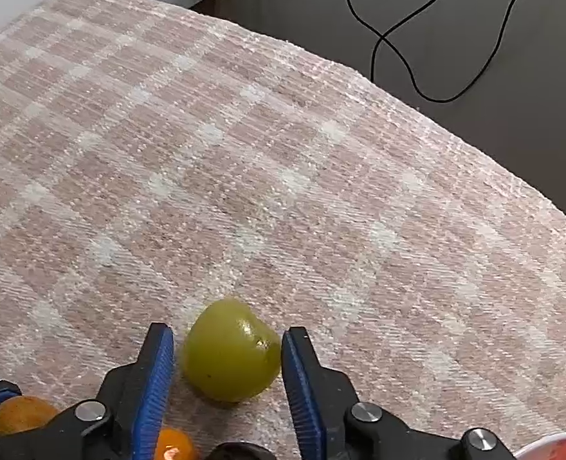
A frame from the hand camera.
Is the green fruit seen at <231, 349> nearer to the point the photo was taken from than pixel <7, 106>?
Yes
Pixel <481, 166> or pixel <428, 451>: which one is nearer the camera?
Pixel <428, 451>
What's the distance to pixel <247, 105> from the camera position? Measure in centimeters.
About 20.4 cm
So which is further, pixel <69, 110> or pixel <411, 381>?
Pixel <69, 110>
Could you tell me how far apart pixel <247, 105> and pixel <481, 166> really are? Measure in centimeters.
About 14.0 cm
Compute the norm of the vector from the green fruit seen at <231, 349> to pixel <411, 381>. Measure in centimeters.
About 7.8 cm
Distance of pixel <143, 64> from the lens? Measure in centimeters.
About 21.0 cm
